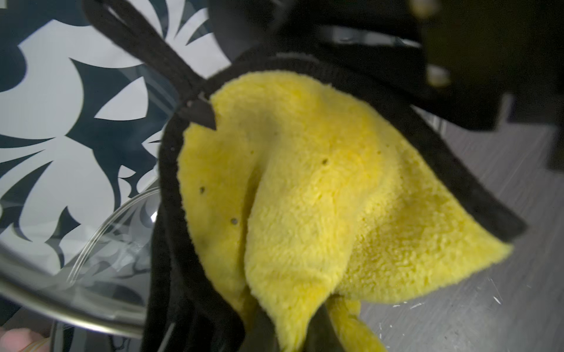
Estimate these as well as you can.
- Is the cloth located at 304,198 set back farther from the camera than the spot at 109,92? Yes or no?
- no
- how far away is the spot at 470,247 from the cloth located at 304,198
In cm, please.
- 5 cm or so.
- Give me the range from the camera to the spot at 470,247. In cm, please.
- Roughly 5 cm.
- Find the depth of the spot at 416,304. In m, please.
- That's 0.28 m.
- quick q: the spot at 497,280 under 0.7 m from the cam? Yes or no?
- yes
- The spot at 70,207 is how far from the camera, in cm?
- Roughly 43 cm.
